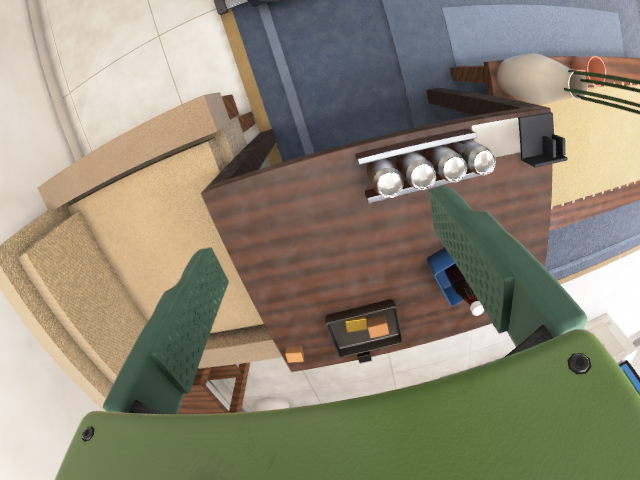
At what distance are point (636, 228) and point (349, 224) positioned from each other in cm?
246.5

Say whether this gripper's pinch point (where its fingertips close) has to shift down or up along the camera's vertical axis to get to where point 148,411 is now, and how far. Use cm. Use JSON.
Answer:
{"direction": "down", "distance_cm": 4.8}

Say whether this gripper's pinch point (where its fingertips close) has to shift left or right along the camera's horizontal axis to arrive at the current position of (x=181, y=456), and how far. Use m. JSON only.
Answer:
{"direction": "left", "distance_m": 0.024}

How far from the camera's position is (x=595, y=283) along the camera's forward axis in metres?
1.78

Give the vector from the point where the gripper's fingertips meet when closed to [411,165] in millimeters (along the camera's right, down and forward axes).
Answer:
(155, -126, 368)

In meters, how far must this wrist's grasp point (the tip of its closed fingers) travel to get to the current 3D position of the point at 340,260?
0.57

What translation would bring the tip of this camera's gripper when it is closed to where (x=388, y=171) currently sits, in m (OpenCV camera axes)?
(0.114, -0.114, 0.367)

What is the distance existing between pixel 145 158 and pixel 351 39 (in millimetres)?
919

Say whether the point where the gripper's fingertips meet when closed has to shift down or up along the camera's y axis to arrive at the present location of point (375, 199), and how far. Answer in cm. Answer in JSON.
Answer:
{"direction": "up", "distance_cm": 7.7}

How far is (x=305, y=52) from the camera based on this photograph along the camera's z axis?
3.729 ft

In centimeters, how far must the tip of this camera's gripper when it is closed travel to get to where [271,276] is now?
60.8

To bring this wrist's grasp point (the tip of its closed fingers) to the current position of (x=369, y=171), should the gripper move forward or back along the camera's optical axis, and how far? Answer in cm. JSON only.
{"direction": "forward", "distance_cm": 42.4}

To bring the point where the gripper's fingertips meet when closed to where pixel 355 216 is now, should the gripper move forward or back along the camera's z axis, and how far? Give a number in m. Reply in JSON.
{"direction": "forward", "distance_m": 0.518}

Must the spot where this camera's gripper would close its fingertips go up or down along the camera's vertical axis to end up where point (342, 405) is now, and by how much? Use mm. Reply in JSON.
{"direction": "down", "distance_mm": 26}

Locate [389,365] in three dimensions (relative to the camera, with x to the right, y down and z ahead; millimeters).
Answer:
(486, 878, 2066)

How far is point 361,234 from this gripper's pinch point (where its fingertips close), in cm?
54.7

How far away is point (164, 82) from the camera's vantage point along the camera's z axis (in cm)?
118.6

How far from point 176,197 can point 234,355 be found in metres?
0.61

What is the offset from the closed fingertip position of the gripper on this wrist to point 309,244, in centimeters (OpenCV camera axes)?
(-2.4, 1.0, 55.0)

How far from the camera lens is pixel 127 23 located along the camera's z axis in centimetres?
102.7
